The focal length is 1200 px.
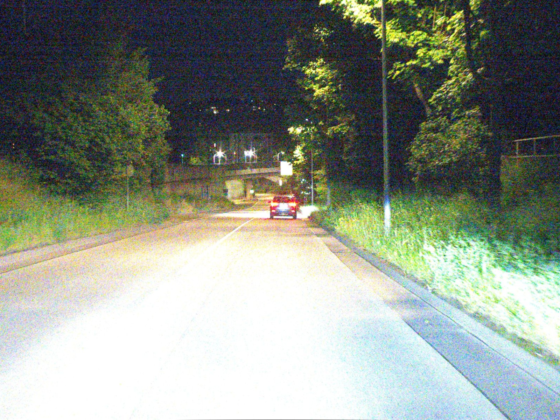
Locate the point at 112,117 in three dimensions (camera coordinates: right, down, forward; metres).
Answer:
(-6.23, -3.44, 44.71)

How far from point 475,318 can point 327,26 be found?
3771 cm

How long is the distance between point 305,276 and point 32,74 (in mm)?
30011

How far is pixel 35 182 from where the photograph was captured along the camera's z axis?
130 ft

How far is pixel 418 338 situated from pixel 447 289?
3381 millimetres

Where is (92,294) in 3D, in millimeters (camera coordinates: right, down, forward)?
(-2735, 1230, 17529)

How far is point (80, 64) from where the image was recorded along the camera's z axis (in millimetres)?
48357

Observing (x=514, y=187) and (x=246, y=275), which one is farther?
(x=514, y=187)

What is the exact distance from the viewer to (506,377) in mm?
9799

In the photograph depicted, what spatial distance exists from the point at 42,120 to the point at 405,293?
27.3 meters

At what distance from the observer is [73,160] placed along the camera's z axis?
1687 inches

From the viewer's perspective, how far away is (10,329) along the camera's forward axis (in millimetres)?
13004

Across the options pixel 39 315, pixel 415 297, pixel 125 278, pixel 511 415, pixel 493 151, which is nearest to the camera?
pixel 511 415

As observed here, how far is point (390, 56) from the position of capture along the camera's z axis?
36.4m

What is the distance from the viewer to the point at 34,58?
4600 cm

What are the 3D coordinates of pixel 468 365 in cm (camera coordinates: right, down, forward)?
(165, 135, 1049)

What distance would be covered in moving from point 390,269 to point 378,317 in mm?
8504

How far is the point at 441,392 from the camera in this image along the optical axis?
909 cm

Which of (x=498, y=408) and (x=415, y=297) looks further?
(x=415, y=297)

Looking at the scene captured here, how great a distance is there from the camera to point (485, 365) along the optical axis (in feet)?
34.4

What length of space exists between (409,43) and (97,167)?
54.7ft

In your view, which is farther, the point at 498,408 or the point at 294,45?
the point at 294,45

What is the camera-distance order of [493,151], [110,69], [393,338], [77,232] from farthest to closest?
[110,69]
[77,232]
[493,151]
[393,338]
